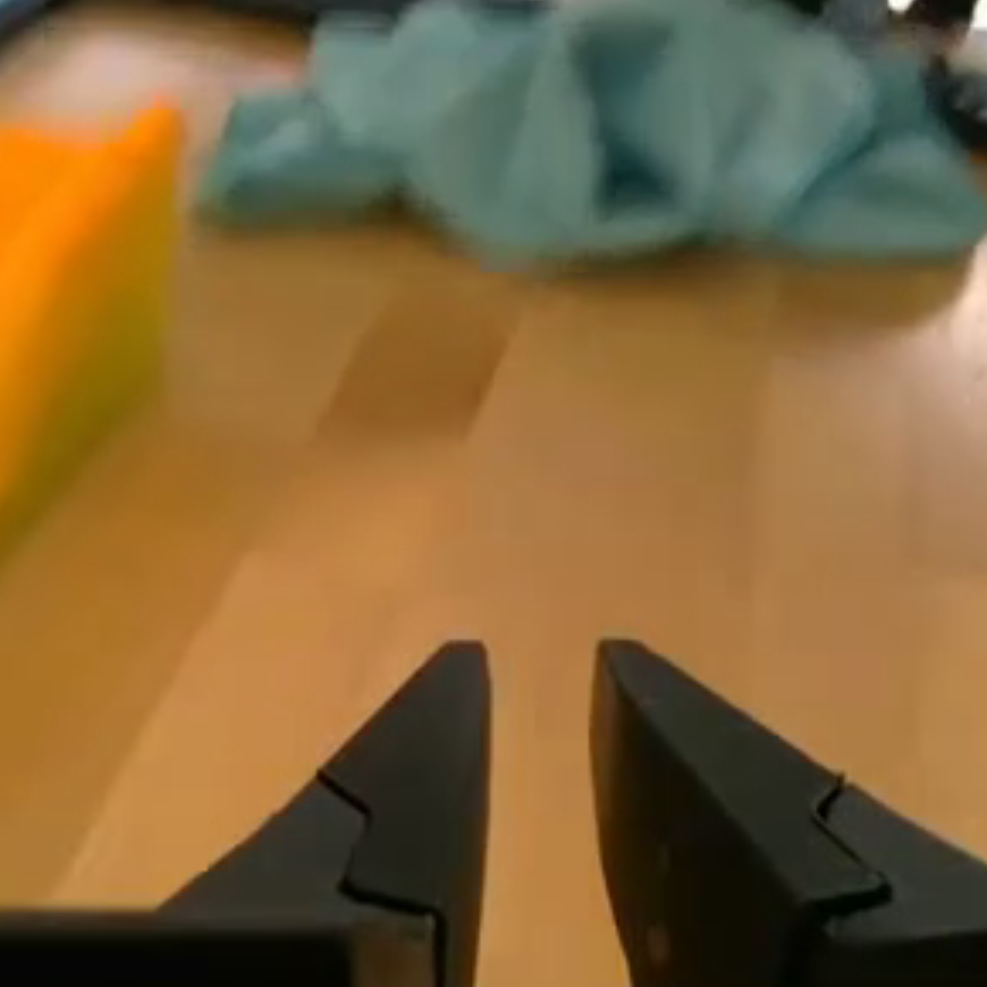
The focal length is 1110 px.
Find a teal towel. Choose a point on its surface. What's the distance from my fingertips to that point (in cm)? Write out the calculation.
Where the fingertips would meet: at (537, 707), depth ~ 11.0 cm
Teal towel: at (624, 124), depth ~ 42.6 cm
Forward = object depth - fingertip depth = 42.6 - 11.0 = 31.6 cm
Right of the fingertips ~ 6.3 cm
Down from the fingertips ~ -17.1 cm
Total distance = sqrt(forward**2 + right**2 + down**2) = sqrt(31.6**2 + 6.3**2 + (-17.1)**2) = 36.5 cm
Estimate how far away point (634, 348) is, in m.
0.400
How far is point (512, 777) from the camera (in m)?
0.265
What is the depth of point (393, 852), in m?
0.065
